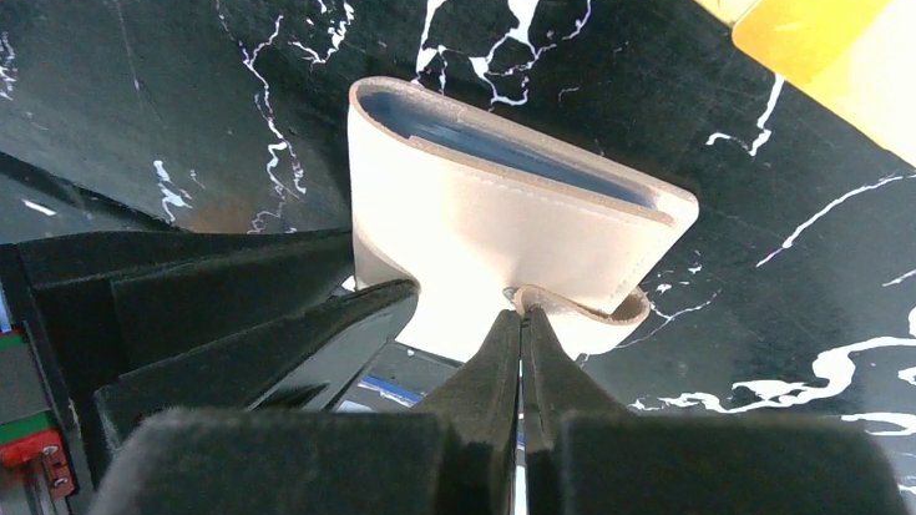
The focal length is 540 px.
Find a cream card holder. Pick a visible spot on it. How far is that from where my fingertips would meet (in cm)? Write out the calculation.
Where the fingertips would meet: pixel (521, 317), depth ≈ 14.9 cm
Cream card holder: pixel (502, 216), depth ≈ 12.5 cm
Forward = object depth - fingertip depth = 12.5 - 14.9 = -2.4 cm
Right of the fingertips ≈ -0.4 cm
Down from the fingertips ≈ -2.6 cm
Total distance = √(forward² + right² + down²) = √((-2.4)² + (-0.4)² + (-2.6)²) = 3.6 cm
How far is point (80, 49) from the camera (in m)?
0.133
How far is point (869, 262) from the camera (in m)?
0.125
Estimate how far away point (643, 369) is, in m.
0.203
